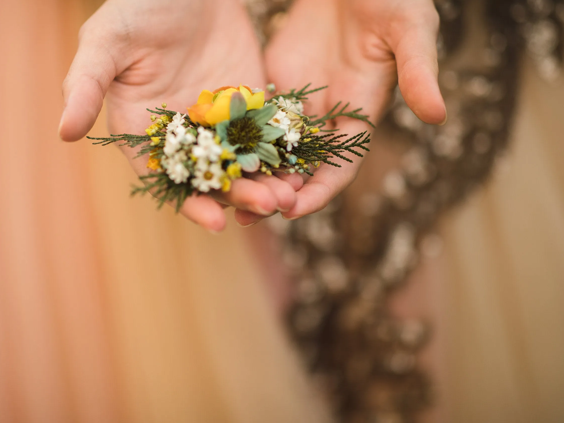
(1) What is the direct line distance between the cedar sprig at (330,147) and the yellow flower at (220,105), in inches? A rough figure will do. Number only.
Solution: 2
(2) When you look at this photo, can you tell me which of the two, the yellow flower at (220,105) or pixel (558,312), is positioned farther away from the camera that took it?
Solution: pixel (558,312)
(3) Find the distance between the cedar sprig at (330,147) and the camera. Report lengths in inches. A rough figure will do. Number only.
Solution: 8
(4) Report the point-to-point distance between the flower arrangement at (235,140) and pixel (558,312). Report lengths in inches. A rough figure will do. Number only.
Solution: 9
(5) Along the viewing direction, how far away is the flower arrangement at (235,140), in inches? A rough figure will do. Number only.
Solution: 8
